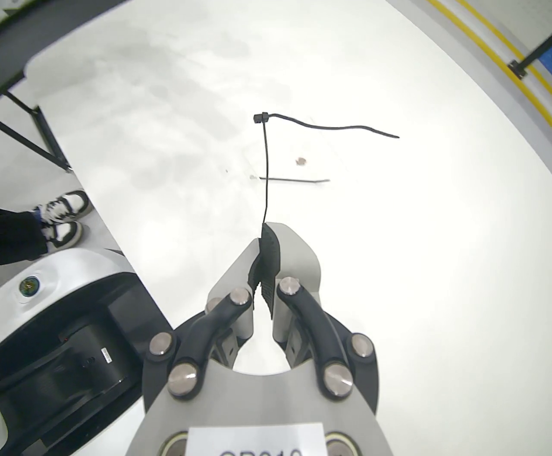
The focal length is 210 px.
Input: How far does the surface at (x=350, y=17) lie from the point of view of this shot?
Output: 35.7 centimetres
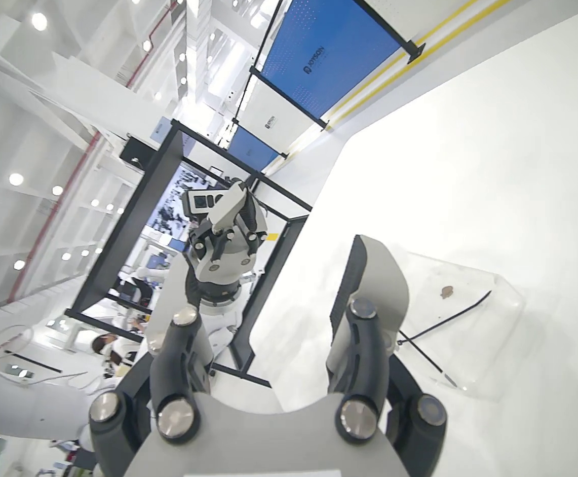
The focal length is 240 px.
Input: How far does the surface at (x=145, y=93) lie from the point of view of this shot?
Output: 319.1 centimetres
